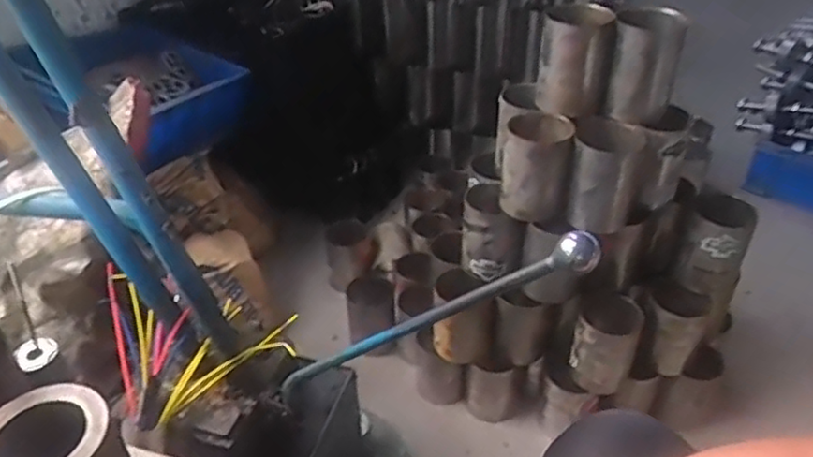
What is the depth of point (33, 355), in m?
0.570
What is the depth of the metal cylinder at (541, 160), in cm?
92.1
